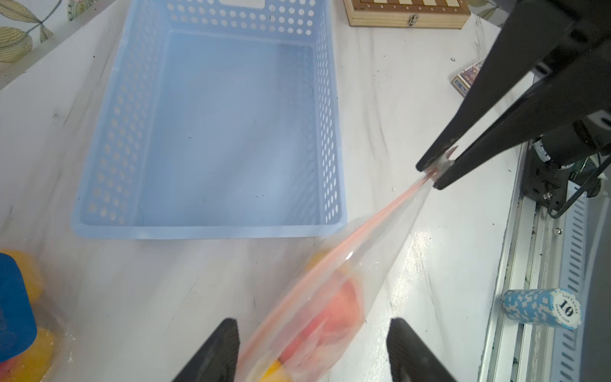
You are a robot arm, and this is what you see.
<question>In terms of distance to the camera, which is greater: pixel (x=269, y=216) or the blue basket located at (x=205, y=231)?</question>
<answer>pixel (x=269, y=216)</answer>
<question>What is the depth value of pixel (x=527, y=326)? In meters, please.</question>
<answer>~0.330 meters</answer>
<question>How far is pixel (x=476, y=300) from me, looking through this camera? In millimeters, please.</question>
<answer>~333 millimeters</answer>
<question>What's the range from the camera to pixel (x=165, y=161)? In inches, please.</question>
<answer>~13.4 inches</answer>
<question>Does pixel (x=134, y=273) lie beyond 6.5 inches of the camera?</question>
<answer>yes</answer>
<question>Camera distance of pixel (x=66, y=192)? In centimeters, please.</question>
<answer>~31.7 centimeters</answer>
